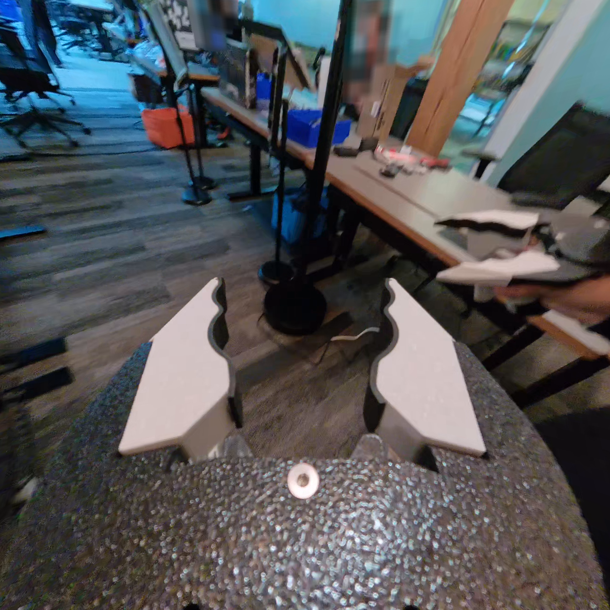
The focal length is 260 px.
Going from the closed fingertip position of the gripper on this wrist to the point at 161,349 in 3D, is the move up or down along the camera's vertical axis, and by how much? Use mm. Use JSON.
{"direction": "down", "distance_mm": 29}

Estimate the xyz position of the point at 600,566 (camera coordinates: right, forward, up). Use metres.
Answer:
(0.488, 0.422, -0.432)

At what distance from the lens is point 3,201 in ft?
6.029

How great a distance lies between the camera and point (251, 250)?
1.891 meters

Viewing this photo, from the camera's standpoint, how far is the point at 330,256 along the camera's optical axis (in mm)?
1976

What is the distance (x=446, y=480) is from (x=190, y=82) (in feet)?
11.461

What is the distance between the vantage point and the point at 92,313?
1341 mm

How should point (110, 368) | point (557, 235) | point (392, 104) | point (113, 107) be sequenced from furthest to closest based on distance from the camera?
1. point (113, 107)
2. point (392, 104)
3. point (110, 368)
4. point (557, 235)

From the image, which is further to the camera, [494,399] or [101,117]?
[101,117]

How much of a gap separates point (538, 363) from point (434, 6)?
3.211m

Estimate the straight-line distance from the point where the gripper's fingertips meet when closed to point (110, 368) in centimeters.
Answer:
138.2

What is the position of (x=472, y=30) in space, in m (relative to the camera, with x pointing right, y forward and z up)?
(0.803, 1.223, 1.310)

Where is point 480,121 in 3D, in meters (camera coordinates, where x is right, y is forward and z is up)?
(2.617, 3.815, 2.735)

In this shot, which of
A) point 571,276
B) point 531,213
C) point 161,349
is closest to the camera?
point 161,349

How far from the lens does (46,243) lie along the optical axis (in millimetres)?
1629

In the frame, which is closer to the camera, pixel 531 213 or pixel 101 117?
pixel 531 213

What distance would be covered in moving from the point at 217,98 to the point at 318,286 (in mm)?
1364

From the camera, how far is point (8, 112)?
2.792 metres

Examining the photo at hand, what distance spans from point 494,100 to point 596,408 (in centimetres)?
412.9

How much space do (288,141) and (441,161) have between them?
79.6cm

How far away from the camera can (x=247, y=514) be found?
0.149 feet

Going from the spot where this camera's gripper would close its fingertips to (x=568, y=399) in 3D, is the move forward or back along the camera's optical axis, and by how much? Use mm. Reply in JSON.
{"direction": "forward", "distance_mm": 1266}

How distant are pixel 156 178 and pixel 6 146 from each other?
1381 millimetres

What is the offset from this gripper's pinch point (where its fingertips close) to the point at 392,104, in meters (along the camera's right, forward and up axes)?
(0.461, 1.194, 1.040)

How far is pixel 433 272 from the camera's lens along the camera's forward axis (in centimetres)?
91.6

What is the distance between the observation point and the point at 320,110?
1355 millimetres

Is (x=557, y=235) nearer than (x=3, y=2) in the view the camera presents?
Yes
